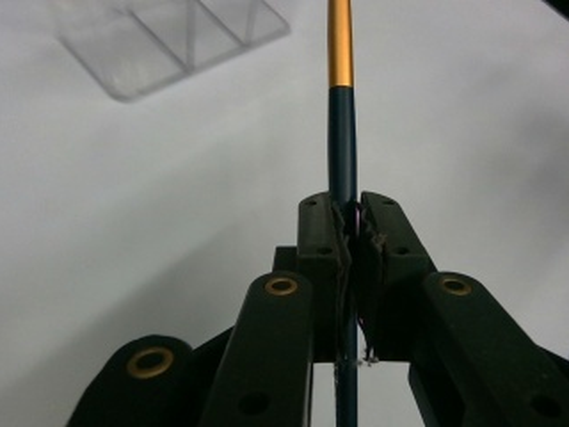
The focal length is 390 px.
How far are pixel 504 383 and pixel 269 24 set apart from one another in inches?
9.73

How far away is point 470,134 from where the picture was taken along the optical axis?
24.8 cm

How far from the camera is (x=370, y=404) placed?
0.520 feet

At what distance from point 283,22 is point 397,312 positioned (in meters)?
0.23

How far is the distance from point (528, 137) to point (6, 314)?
0.31 m

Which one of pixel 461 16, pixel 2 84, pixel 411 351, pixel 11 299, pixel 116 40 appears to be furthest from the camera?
pixel 461 16

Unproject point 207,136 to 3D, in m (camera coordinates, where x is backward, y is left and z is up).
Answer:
(-0.203, 0.040, 0.040)

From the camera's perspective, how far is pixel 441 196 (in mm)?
218

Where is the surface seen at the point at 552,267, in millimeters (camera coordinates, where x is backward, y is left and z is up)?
(-212, -155, -31)

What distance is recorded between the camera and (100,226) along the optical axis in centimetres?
17.0

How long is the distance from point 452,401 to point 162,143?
0.17m

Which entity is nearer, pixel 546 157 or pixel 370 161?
pixel 370 161

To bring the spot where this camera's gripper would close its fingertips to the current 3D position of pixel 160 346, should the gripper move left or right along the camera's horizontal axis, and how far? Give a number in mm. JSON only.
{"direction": "left", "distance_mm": 36}

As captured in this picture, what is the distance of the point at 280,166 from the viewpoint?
20.4cm

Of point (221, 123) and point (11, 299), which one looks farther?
point (221, 123)

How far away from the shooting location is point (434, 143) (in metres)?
0.24

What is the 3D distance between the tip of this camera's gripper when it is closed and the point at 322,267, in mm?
40

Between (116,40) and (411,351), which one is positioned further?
(116,40)

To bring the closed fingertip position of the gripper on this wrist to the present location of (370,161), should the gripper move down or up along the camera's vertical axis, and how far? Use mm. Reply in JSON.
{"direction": "up", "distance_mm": 38}

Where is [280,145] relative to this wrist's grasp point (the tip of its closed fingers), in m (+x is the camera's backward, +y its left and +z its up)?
(-0.098, 0.019, 0.045)

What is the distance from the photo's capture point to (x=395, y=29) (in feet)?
0.93

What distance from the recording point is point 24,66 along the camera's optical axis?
20.0 cm

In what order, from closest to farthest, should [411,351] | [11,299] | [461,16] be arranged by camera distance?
[411,351] → [11,299] → [461,16]

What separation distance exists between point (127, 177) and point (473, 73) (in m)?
0.25

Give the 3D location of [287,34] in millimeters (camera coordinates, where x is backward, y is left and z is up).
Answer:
(-253, -2, 117)

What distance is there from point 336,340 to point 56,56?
211mm

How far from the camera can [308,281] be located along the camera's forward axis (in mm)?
69
